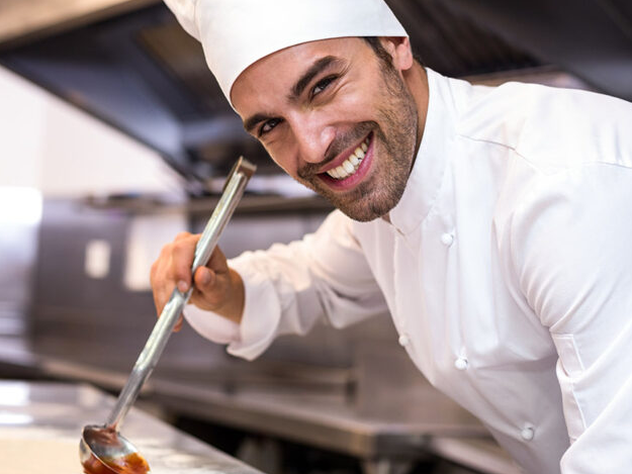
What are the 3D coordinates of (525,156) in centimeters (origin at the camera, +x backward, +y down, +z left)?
(-107, -9, -24)

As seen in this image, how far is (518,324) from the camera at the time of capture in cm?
116

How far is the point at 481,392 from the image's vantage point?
1.24 meters

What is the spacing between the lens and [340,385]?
2892 mm

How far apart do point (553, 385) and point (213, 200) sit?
2.17 meters

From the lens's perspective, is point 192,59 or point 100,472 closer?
point 100,472

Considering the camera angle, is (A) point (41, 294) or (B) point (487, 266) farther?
(A) point (41, 294)

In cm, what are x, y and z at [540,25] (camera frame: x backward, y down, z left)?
(-187, -42, -44)

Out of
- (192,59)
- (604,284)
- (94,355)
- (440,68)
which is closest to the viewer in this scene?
(604,284)

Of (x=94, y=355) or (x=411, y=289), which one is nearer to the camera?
(x=411, y=289)

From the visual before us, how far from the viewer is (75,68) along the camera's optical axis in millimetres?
2960

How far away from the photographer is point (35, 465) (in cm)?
122

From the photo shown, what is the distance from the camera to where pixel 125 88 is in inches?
124

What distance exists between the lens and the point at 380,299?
171 cm

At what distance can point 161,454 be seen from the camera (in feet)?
4.39

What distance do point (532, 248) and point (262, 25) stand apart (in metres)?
0.41

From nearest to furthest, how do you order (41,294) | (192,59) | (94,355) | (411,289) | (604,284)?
(604,284), (411,289), (192,59), (94,355), (41,294)

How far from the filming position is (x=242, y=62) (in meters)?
1.15

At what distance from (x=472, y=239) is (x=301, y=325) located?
503 millimetres

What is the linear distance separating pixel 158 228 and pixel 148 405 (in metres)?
1.41

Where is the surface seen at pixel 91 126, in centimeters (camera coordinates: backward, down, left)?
(-458, -54, 110)

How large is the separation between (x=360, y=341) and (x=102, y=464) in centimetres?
181

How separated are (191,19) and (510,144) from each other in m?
0.48
